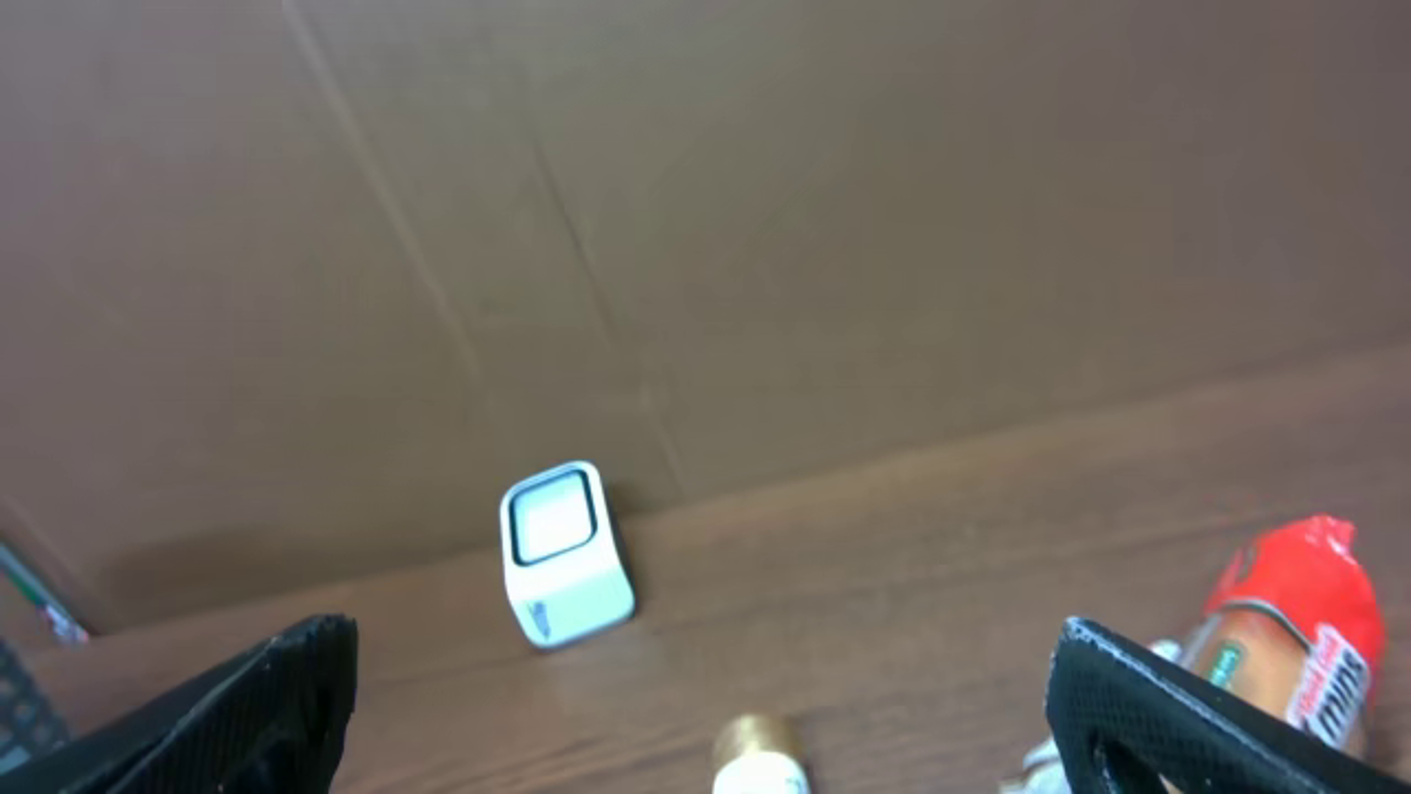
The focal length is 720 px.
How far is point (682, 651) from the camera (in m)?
0.512
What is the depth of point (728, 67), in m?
0.509
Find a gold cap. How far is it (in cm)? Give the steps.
Location: (757, 731)
Endpoints: (716, 746), (792, 736)
Size in pixels = √((792 − 716)² + (746 − 736)²) = 77 px
Physical size ≈ 4.1 cm
Distance = focal length × physical size ÷ size in pixels = 720 × 4.1 ÷ 77 = 38.3 cm
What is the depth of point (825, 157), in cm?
53.0
